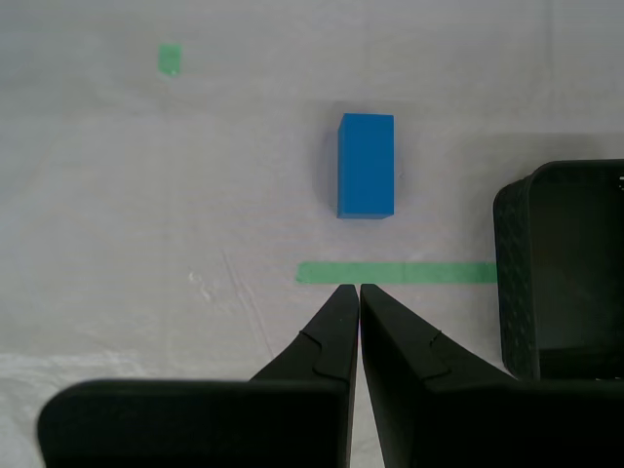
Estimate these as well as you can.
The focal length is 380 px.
[request] Range to the spot at pixel (367, 356)? Reply in plain English.
[reply] It's about 90 mm away.
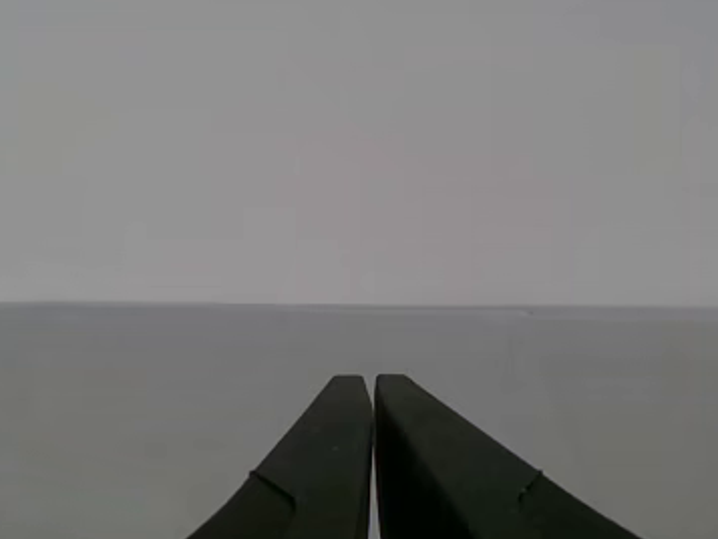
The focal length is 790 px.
[request] Range to the spot at pixel (642, 389)? Reply in plain English.
[reply] It's about 515 mm away.
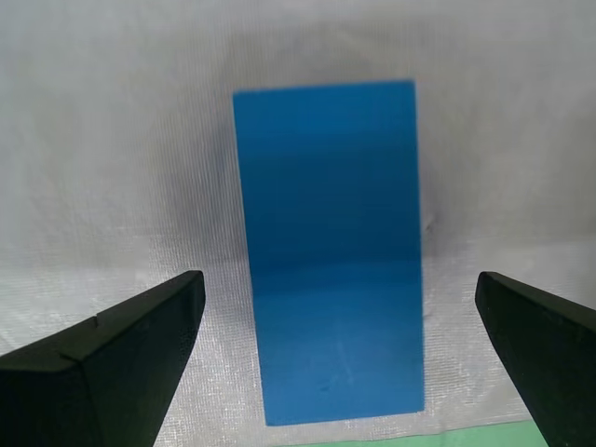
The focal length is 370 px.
[request] Range to the spot at pixel (76, 87)? Reply in plain English.
[reply] It's about 110 mm away.
